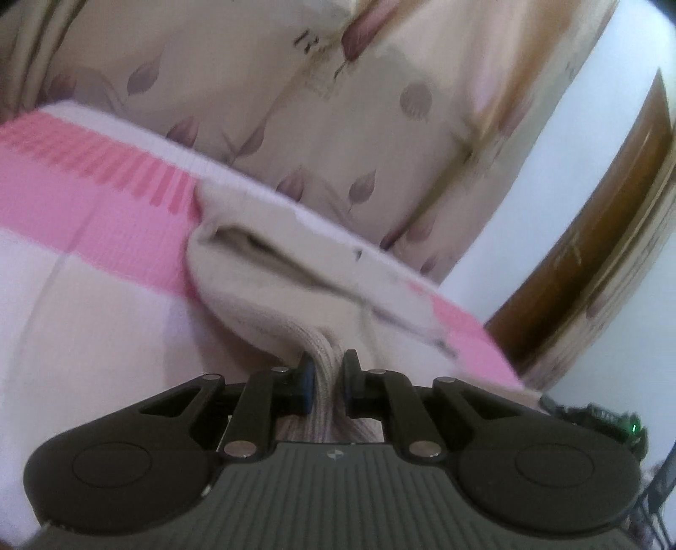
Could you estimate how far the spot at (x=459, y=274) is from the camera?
I'd say 34.2 inches.
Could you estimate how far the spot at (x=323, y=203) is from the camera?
I'd say 25.9 inches.
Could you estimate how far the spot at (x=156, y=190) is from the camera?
I'd say 13.6 inches.
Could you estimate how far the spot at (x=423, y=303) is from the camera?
I'd say 23.7 inches.
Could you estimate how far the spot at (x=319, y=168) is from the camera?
I'd say 23.9 inches.
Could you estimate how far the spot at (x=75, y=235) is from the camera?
I'd say 8.1 inches.
